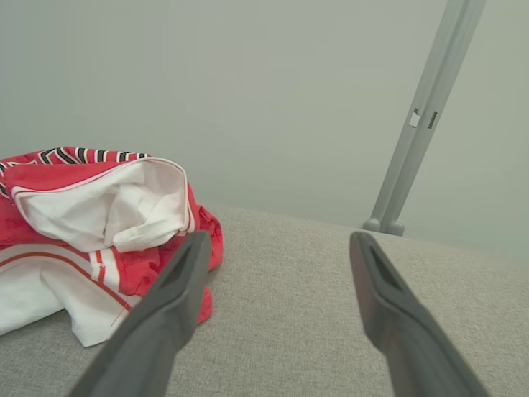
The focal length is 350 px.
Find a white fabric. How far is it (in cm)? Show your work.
Pixel: (123, 211)
Edge pixels: (34, 228), (187, 194)
Size in the image = √((187 − 34)² + (228 − 194)²) = 157 px
True size ≈ 9.9 cm
Depth = focal length × true size / size in the image = 350 × 9.9 / 157 = 22.1 cm
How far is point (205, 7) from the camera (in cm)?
58.7
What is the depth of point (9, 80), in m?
0.621
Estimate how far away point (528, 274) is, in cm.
43.6
